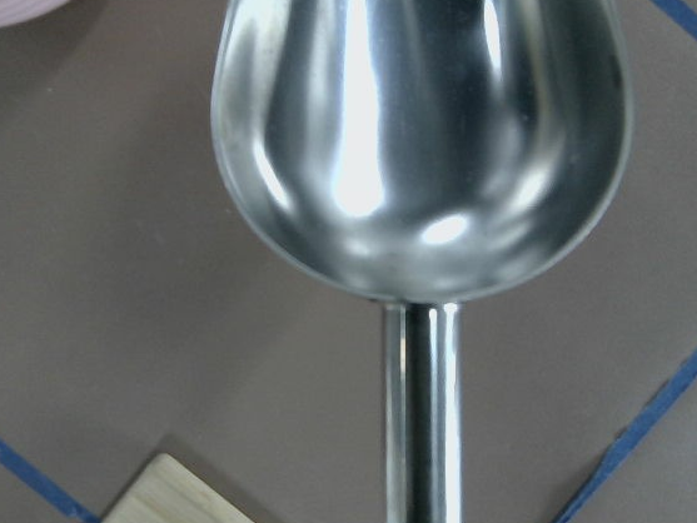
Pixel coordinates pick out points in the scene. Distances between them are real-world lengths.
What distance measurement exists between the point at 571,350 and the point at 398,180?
0.215 metres

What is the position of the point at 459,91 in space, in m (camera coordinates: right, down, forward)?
(0.023, -0.035, 0.120)

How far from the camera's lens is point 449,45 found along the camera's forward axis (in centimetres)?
12.0

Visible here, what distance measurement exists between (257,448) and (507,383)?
5.34 inches

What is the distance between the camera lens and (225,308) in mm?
304

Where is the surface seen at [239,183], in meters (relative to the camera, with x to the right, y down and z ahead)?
(-0.024, -0.017, 0.129)

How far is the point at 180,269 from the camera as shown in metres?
0.304

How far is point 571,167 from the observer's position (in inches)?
4.77

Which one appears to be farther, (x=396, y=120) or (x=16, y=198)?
(x=16, y=198)

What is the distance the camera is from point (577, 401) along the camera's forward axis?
0.296 meters

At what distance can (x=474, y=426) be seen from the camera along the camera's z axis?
29.9 centimetres

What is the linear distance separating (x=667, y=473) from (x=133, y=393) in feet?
0.929

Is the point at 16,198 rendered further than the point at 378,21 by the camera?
Yes

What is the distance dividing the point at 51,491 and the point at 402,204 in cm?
28.8

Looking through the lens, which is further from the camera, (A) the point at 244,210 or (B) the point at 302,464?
(B) the point at 302,464

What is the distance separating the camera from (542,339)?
29.6cm

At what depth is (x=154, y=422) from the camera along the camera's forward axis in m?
0.307

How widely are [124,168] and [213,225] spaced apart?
0.178ft

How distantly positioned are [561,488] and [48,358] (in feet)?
0.912

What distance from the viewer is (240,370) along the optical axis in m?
0.304

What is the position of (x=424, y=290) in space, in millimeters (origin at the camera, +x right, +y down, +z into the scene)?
(16, 6, 120)
